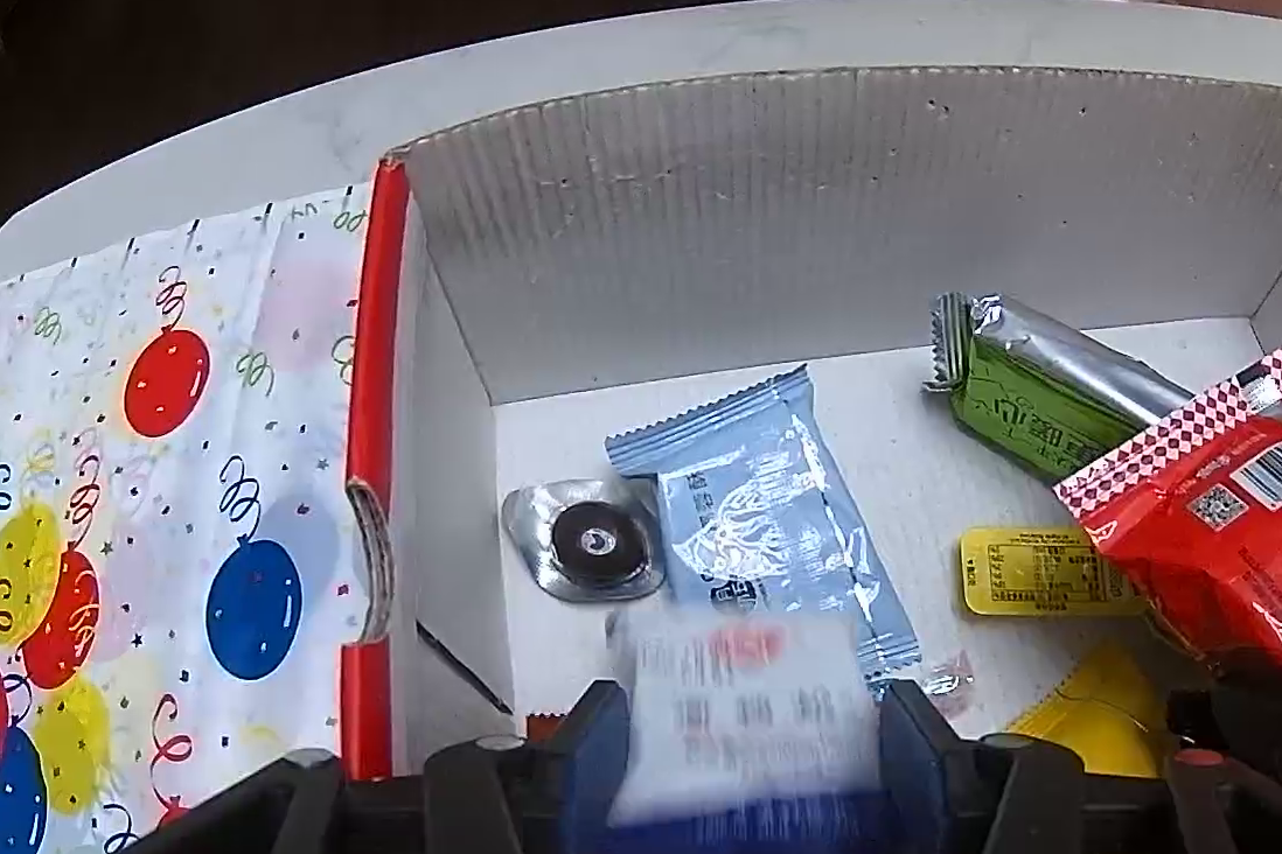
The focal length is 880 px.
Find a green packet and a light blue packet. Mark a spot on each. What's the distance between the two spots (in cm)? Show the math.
Green packet: pixel (1032, 386), depth ~ 22.8 cm
Light blue packet: pixel (760, 518), depth ~ 23.3 cm
Gap in the image plane ~ 8.2 cm
Depth gap = 23.3 - 22.8 = 0.5 cm
Straight-line distance = sqrt(gap in the image plane**2 + depth gap**2) = sqrt(8.2**2 + 0.5**2) = 8.2 cm
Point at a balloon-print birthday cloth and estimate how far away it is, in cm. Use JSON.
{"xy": [111, 597], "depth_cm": 23.9}
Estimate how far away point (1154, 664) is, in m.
0.227
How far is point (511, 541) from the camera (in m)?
0.251
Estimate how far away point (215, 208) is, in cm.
32.0
